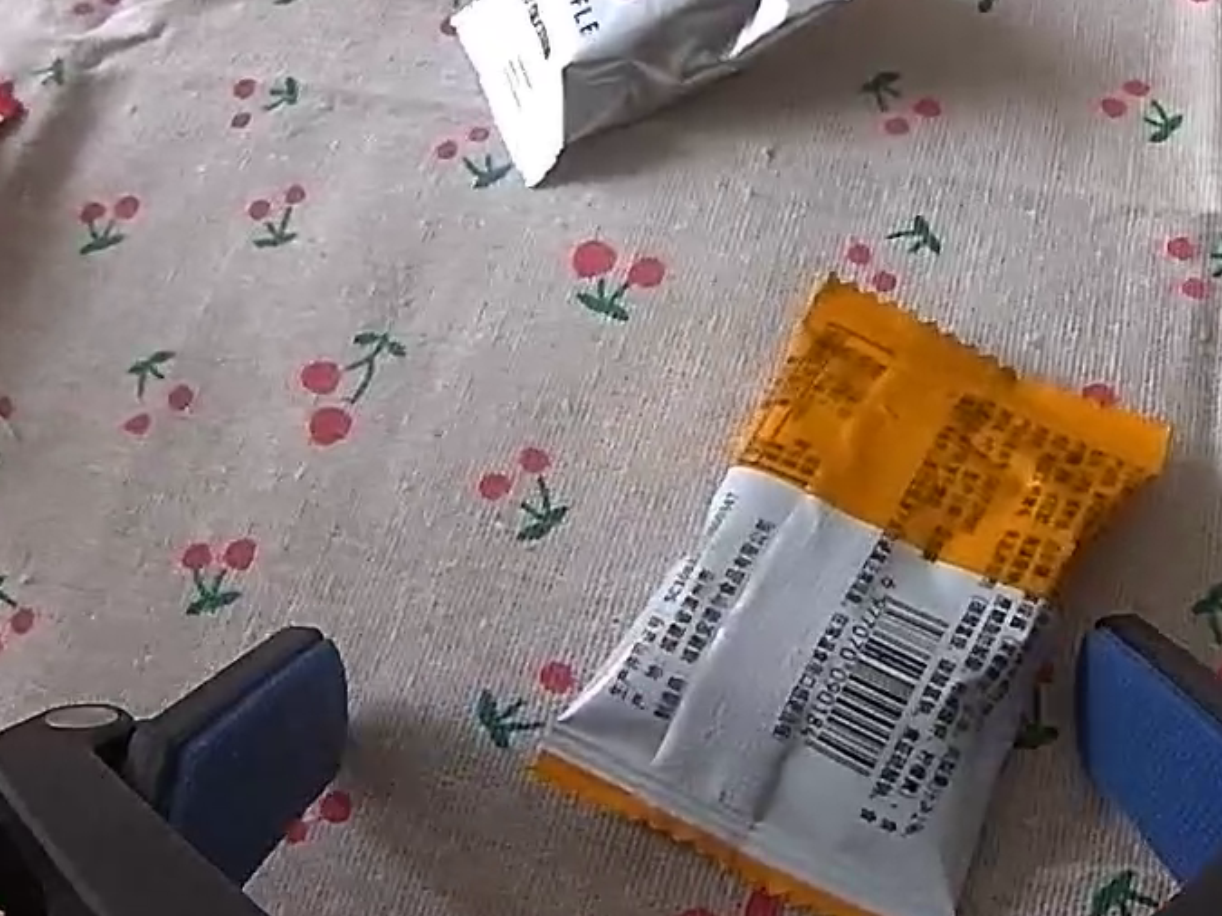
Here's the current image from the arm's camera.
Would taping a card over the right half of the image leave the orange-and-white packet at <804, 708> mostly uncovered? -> no
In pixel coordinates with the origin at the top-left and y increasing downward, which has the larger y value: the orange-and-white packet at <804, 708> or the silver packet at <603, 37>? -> the orange-and-white packet
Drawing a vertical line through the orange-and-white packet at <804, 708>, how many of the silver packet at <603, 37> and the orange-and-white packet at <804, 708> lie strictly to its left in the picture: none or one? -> one
